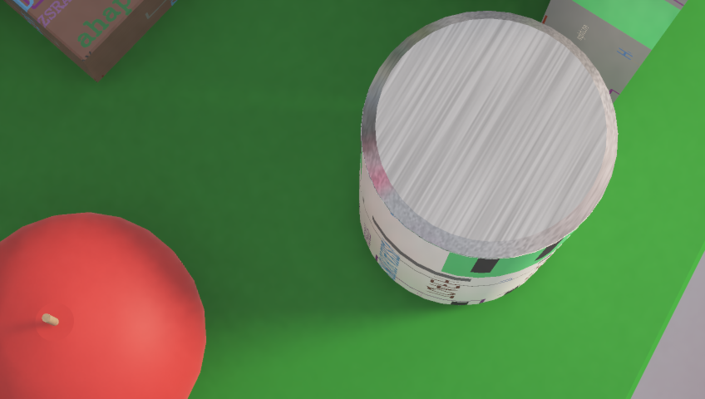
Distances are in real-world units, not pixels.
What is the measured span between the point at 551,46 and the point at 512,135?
30 mm

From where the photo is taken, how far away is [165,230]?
0.444 m

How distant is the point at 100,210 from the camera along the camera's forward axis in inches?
17.53

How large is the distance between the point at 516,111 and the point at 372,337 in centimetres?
12.8

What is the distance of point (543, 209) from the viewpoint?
1.092ft

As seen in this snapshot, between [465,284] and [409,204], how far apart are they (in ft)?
0.200

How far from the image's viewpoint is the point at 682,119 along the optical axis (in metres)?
0.453

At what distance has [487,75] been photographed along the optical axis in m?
0.341

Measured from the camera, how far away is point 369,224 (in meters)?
0.398

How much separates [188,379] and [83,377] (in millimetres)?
39

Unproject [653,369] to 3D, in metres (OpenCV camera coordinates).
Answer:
(0.293, 0.166, 1.156)

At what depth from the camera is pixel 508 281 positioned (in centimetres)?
38.8

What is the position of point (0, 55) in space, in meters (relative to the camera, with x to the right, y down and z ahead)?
(-0.136, -0.056, 0.459)

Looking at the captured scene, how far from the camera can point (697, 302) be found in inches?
46.08

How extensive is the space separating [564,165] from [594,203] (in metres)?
0.014

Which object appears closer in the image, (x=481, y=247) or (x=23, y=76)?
(x=481, y=247)

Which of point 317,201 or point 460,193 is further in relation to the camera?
point 317,201

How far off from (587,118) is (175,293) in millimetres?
141

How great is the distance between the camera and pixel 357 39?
0.460 metres

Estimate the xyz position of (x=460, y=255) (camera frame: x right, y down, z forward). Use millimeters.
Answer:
(30, 16, 336)

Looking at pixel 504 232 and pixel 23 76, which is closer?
pixel 504 232
